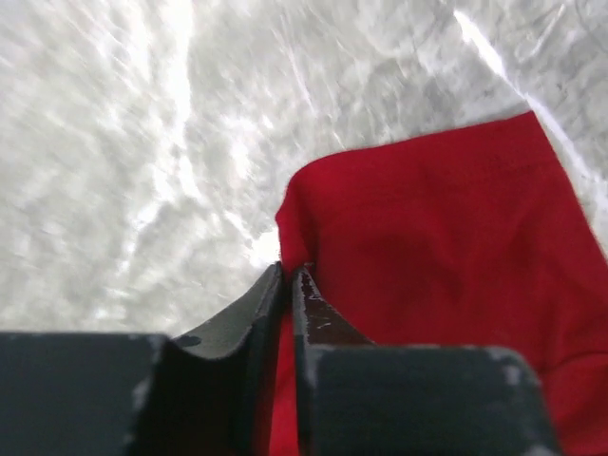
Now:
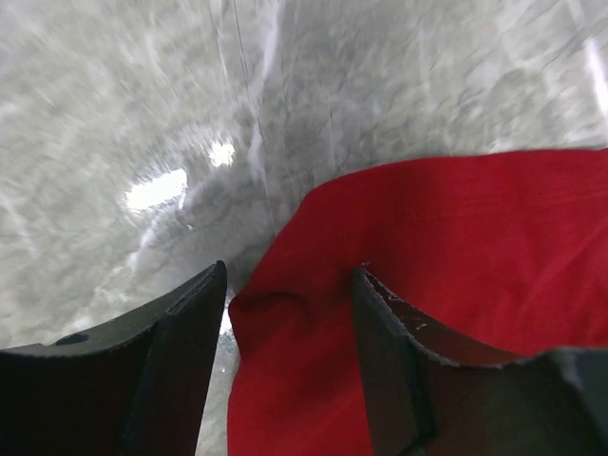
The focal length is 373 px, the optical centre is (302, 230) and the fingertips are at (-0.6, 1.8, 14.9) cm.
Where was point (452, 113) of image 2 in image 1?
[334, 113]
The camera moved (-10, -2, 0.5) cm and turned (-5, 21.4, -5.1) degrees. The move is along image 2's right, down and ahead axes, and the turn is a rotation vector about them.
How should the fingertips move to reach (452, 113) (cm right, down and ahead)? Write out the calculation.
In image 1: (334, 113)
Lens distortion: small
Corrected for the turn = (334, 113) rotated by (5, -21.4, 5.1) degrees = (203, 68)
Shift in x = 203 - 452 = -249 px
Pixels from centre = 203 - 302 = -99 px
Depth = (focal length · move right - pixels from centre · move ahead) / shift = (373 · (-10) - (-99) · 0.5) / (-249) = (-3730 - (-49.5)) / (-249) = -3680.5 / (-249) = 14.8 cm
Right of the camera = (x - centre x) · depth / focal length = (452 - 302) · 14.8 / 373 = 6.0 cm
Down from the camera = (y - centre y) · depth / focal length = (113 - 230) · 14.8 / 373 = -4.6 cm
Offset = (right, down, depth) - fingertips = (6.0, -4.6, 14.8) - (-0.6, 1.8, 14.9) = (6.6, -6.4, -0.1) cm
Would closing now pinch that exact spot? no
